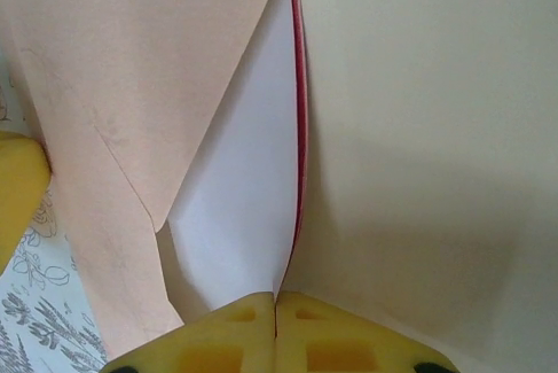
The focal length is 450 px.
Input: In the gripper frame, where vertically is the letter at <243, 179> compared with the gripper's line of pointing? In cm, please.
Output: In the tool frame, the up-or-down offset from the tool line to the letter at <243, 179> is 2.5 cm up.
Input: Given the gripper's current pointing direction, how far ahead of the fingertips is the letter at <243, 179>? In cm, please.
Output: Moving straight along its axis, the tool tip reaches the level of the letter at <243, 179> after 1.3 cm.
